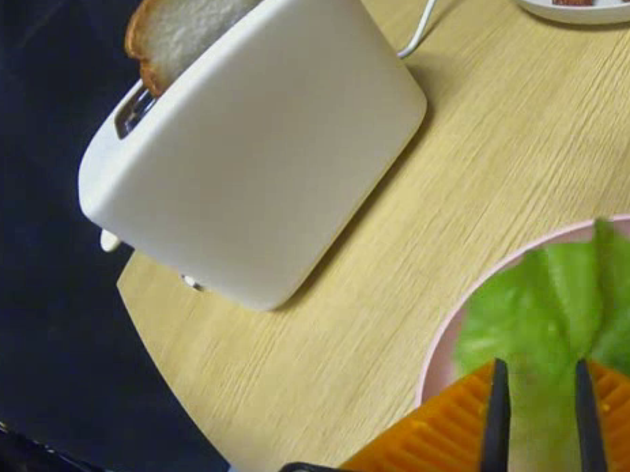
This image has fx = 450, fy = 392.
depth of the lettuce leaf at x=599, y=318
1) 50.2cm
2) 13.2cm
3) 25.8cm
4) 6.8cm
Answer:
2
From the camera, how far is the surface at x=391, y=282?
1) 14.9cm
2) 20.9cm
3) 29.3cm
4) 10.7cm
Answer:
3
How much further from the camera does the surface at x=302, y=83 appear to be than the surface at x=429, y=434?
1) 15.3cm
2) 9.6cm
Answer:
1
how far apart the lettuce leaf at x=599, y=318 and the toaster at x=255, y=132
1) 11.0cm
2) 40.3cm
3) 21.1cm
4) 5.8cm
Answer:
3
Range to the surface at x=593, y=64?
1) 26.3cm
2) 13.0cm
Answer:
1
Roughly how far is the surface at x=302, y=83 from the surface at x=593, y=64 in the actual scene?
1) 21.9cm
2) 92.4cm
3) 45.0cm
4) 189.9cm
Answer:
1
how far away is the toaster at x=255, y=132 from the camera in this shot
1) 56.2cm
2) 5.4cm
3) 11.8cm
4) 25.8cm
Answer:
4
